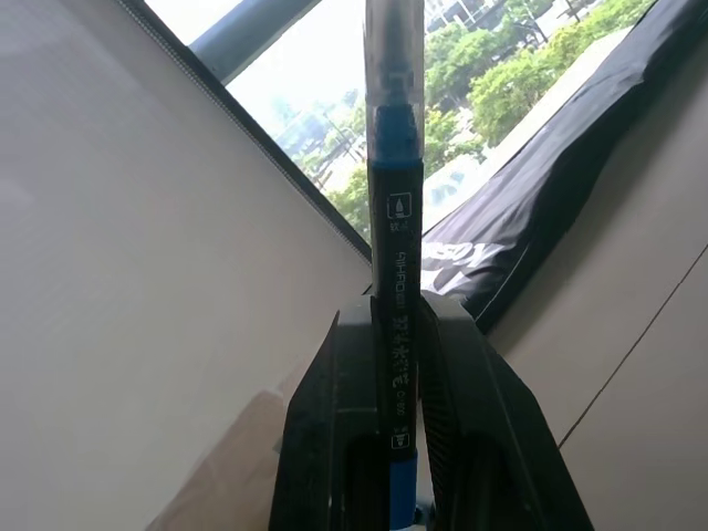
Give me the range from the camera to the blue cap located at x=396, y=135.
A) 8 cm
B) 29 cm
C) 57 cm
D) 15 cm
A)
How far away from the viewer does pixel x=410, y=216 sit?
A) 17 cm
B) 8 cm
B)
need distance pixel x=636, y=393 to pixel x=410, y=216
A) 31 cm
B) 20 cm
B)
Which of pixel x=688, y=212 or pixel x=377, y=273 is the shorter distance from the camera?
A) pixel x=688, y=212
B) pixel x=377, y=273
B)
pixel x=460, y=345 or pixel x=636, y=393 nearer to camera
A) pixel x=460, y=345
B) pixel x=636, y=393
A)
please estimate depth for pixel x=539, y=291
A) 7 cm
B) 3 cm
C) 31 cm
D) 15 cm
C)
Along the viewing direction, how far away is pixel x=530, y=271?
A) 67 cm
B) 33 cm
B)
